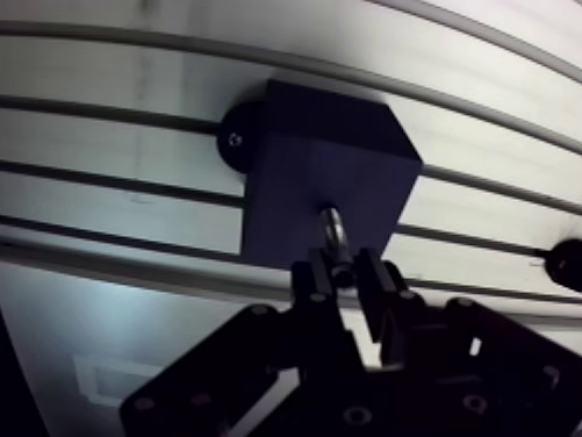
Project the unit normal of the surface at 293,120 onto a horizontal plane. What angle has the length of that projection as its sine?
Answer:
89 degrees
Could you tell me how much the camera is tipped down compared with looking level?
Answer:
53 degrees
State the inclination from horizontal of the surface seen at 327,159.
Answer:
3 degrees
